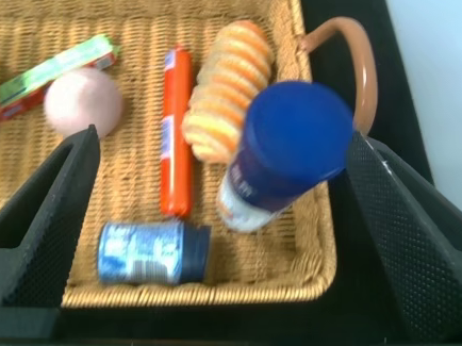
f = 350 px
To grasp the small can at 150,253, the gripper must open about 0.04 meters.
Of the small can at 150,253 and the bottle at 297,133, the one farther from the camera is the small can.
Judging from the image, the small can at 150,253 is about 0.08 meters long.
